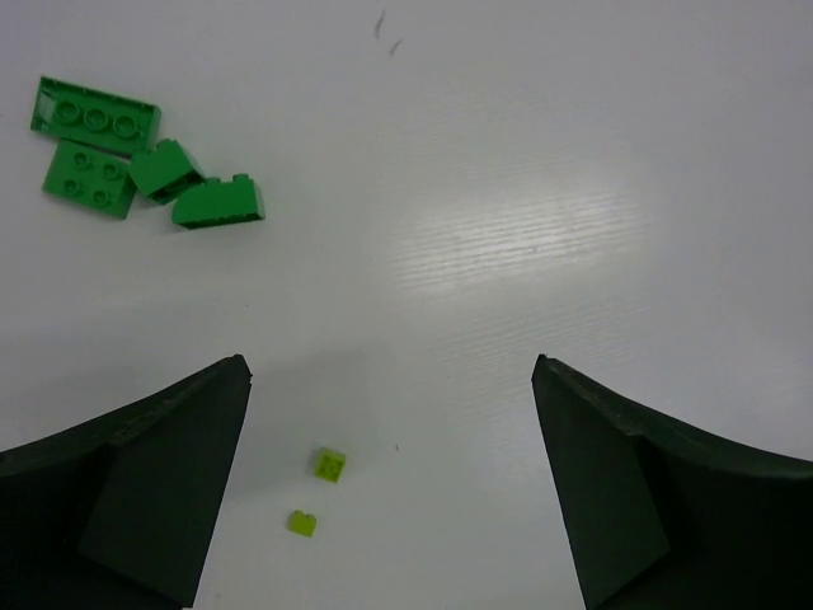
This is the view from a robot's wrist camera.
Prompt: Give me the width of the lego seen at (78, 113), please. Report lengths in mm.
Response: 31 millimetres

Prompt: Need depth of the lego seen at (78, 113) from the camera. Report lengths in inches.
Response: 11.2 inches

